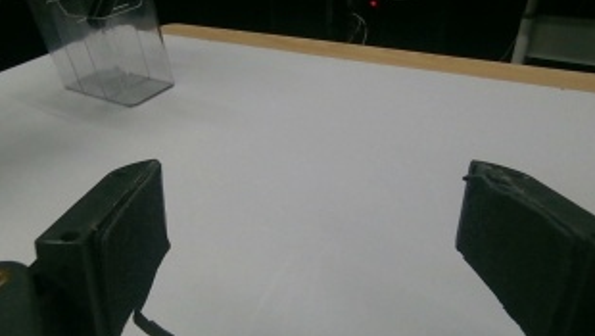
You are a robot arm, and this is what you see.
farther item, the surface at column 233, row 277 vs the surface at column 407, row 60 ... the surface at column 407, row 60
farther item, the surface at column 141, row 102 vs the surface at column 432, row 306 ... the surface at column 141, row 102
farther item, the surface at column 415, row 192 vs the surface at column 344, row 8 ... the surface at column 344, row 8
the surface at column 404, row 146 z-depth ... 12 inches
the surface at column 233, row 277 ↔ the surface at column 432, row 306 distance ... 4 inches
measured distance the surface at column 407, row 60 to the surface at column 344, row 8 ... 62 inches
est. distance the surface at column 404, row 146 to the surface at column 141, row 102 ... 10 inches
